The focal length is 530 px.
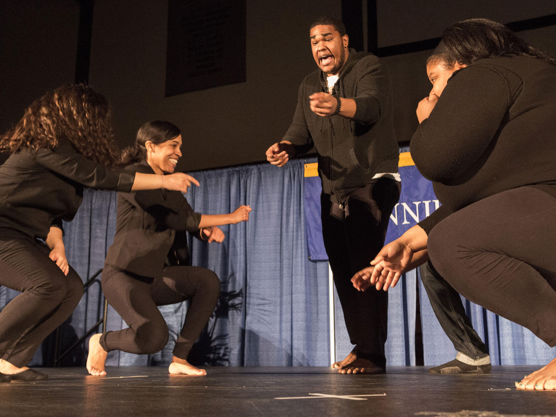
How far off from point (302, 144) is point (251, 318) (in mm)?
2856

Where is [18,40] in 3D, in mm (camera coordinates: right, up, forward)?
(-3292, 2126, 6726)

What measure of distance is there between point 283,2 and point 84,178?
414cm

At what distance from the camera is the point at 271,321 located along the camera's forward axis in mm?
4899

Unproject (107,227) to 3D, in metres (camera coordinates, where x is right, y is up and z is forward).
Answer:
(-1.84, -0.20, 5.71)

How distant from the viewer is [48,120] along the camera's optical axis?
2072 millimetres

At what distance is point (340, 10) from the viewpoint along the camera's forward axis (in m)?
5.14

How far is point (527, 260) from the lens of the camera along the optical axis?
3.71 feet

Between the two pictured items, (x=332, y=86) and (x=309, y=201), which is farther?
(x=309, y=201)

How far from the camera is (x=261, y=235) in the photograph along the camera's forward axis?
515 centimetres

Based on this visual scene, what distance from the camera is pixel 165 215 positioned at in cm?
267

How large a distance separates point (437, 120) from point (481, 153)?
12cm

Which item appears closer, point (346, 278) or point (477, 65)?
point (477, 65)

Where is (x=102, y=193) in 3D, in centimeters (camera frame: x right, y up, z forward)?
(-192, 16, 578)

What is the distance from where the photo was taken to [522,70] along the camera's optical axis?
3.82 ft

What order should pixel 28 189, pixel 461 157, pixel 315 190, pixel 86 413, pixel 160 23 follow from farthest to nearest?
pixel 160 23
pixel 315 190
pixel 28 189
pixel 461 157
pixel 86 413

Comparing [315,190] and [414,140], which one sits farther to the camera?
[315,190]

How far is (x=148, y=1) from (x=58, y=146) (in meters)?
4.82

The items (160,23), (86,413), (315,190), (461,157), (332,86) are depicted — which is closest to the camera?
(86,413)

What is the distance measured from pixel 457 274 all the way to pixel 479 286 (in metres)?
0.05

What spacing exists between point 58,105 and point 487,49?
161 cm

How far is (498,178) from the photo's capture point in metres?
1.17

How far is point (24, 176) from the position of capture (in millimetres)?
1967
